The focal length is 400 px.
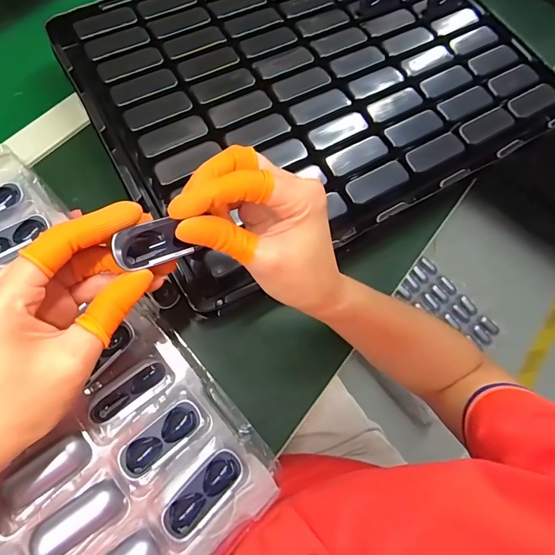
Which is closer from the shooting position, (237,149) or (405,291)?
(237,149)

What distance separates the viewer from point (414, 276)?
46.94 inches

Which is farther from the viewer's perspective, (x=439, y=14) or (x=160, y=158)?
(x=439, y=14)

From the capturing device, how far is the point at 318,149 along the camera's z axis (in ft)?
1.218

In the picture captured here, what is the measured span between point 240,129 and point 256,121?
0.063 feet

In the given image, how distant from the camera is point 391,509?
0.290m

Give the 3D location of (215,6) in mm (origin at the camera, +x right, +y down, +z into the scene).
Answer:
(-68, -294, 394)

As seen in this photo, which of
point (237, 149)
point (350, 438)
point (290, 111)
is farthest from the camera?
point (350, 438)

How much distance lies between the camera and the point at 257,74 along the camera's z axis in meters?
0.382

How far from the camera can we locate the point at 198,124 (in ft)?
1.154

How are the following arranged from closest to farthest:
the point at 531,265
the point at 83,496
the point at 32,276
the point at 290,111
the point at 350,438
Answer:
the point at 32,276
the point at 83,496
the point at 290,111
the point at 350,438
the point at 531,265

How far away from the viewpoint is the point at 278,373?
0.405 metres

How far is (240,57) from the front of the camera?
15.14 inches

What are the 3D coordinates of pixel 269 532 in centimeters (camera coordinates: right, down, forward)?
(-1.0, 16.0, 29.0)

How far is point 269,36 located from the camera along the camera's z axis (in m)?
0.400

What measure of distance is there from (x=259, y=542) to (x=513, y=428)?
0.606 feet

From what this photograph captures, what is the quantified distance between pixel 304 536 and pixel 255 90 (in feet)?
1.168

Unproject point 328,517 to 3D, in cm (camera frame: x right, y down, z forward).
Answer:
(2.7, 14.9, 29.2)

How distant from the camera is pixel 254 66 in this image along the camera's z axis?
384mm

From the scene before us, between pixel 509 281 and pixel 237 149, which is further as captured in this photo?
pixel 509 281

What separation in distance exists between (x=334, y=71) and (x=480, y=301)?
1364mm

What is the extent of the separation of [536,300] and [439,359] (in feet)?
4.259

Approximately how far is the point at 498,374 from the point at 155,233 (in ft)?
1.081
